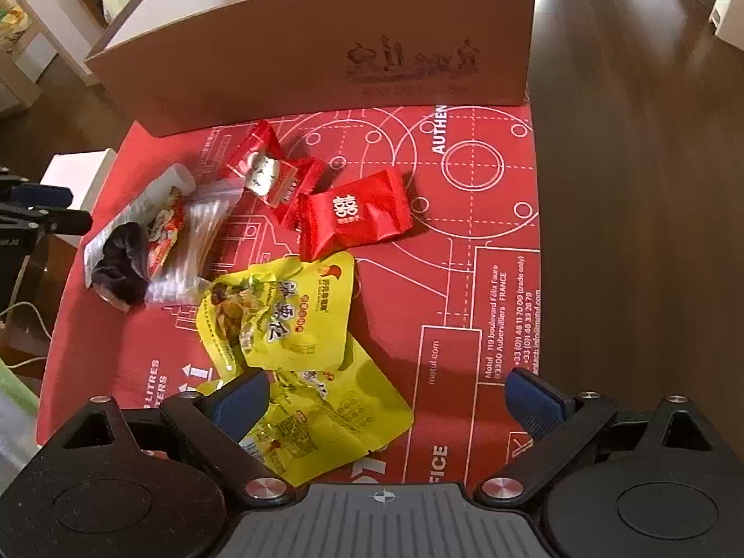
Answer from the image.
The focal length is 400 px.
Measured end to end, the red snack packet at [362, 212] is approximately 6.9 centimetres.
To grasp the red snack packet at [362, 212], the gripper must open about 4.1 centimetres.
